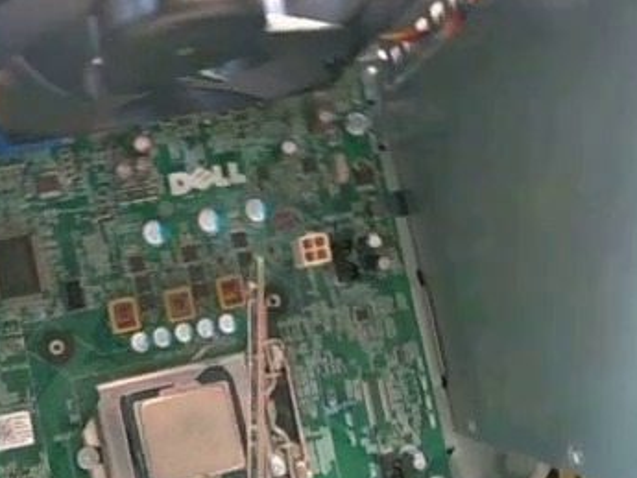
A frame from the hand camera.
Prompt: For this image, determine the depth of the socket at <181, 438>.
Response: Roughly 0.236 metres.

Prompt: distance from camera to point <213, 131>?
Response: Roughly 0.258 metres.

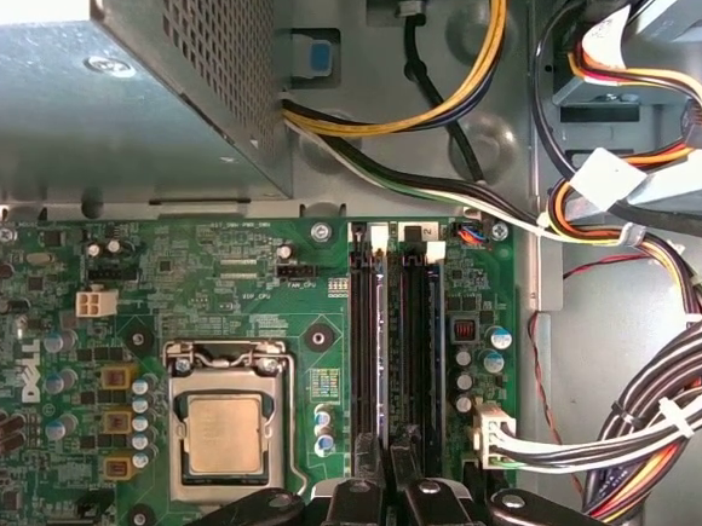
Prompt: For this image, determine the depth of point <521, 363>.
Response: Roughly 0.202 metres.

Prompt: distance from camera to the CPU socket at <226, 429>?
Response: Roughly 0.193 metres.

